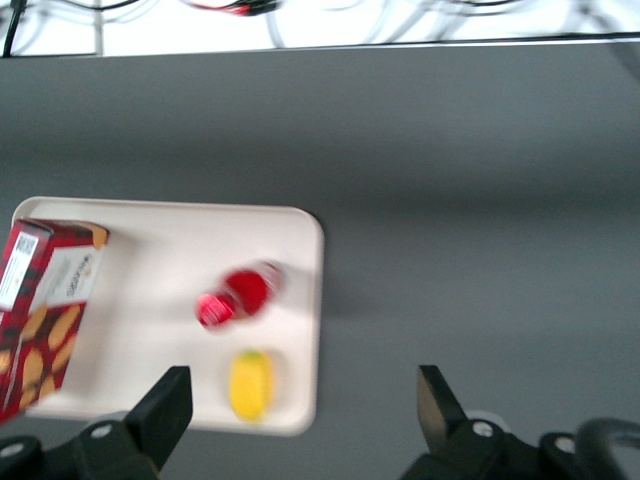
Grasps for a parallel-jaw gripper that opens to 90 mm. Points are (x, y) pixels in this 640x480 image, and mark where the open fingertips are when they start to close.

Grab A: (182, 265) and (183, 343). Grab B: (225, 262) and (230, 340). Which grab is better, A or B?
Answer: B

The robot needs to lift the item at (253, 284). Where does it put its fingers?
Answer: [[221, 269], [248, 328]]

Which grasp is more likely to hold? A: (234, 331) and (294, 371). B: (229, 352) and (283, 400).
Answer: B

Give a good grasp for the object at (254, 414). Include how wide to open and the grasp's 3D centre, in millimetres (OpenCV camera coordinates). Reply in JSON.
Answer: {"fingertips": [[227, 379], [279, 380]], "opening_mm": 60, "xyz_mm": [-81, 159, 439]}

